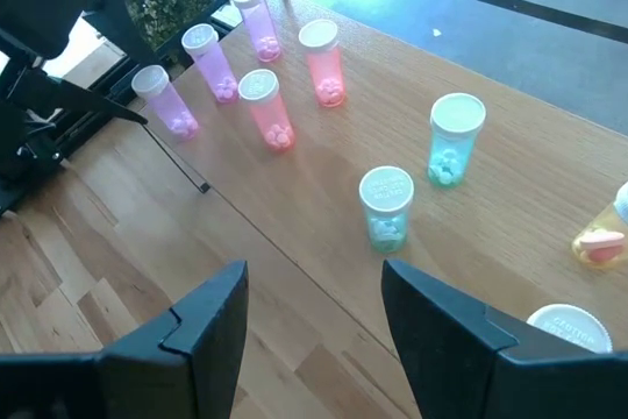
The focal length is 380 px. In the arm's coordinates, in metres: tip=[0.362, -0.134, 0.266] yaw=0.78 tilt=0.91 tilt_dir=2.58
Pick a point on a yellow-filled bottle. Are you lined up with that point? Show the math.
Yellow-filled bottle: pixel (615, 238)
Spot straight below the gripper: (383, 377)
Error right in the picture ≈ 0.129 m
Error up in the picture ≈ 0.042 m
Picture right, in the arm's axes = (cos(yaw), sin(yaw)) = (cos(0.78), sin(0.78)) = (0.711, 0.703)
Picture up, in the arm's axes = (-sin(yaw), cos(yaw)) = (-0.703, 0.711)
Move = error right × picture right + error up × picture up = 0.129 × (0.711, 0.703) + 0.042 × (-0.703, 0.711) = (0.062, 0.121) m
Goal = tip + move = (0.362, -0.134) + (0.062, 0.121) = (0.424, -0.013) m
Distance to move = √(0.062² + 0.121²) = 0.136 m
Lined up (within 0.02 m)? 0.136 ≥ 0.02, so no
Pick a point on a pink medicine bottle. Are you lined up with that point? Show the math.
Pink medicine bottle: pixel (201, 45)
Spot straight below the gripper: (383, 377)
Error right in the picture ≈ -0.094 m
Error up in the picture ≈ 0.213 m
Picture right, in the arm's axes = (cos(yaw), sin(yaw)) = (cos(0.78), sin(0.78)) = (0.711, 0.703)
Picture up, in the arm's axes = (-sin(yaw), cos(yaw)) = (-0.703, 0.711)
Move = error right × picture right + error up × picture up = -0.094 × (0.711, 0.703) + 0.213 × (-0.703, 0.711) = (-0.217, 0.085) m
Goal = tip + move = (0.362, -0.134) + (-0.217, 0.085) = (0.145, -0.049) m
Distance to move = √((-0.217)² + 0.085²) = 0.233 m
Lined up (within 0.02 m)? 0.233 ≥ 0.02, so no
